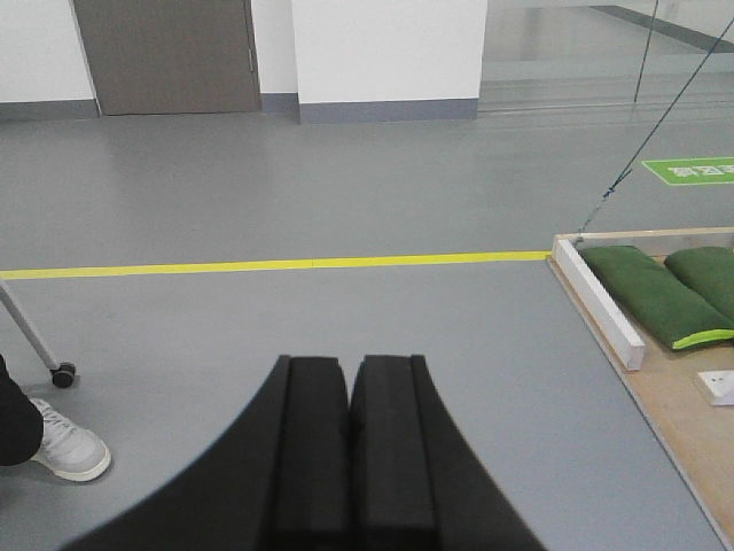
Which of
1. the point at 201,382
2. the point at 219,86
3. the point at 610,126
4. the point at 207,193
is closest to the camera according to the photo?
the point at 201,382

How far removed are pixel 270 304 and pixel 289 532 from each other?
159.0 centimetres

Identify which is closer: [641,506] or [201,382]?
[641,506]

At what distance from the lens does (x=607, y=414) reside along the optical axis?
1253 millimetres

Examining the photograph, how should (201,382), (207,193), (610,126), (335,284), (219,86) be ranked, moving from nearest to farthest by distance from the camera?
(201,382) < (335,284) < (207,193) < (610,126) < (219,86)

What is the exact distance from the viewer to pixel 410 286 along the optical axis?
1705 mm

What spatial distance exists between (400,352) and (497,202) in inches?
38.47

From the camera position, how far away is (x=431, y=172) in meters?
2.430

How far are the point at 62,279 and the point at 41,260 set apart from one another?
0.577ft

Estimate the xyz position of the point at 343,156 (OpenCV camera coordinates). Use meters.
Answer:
(-0.042, -0.434, 2.622)

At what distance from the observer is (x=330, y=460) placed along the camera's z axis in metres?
0.096

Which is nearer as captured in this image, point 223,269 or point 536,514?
point 536,514

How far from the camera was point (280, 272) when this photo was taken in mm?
1796

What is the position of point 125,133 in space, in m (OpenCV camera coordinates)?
(-1.199, -0.617, 3.014)

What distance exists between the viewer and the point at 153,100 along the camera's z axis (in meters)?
3.215

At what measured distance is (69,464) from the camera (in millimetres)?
1139

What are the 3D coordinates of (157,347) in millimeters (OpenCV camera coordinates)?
(-516, 257, 1507)

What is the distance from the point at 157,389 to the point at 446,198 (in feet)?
4.286

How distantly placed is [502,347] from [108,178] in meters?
1.885

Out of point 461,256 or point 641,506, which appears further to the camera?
point 461,256

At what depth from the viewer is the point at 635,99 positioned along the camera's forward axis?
3.119 meters

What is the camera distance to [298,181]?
2394 millimetres

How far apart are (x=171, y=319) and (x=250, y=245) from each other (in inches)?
17.24
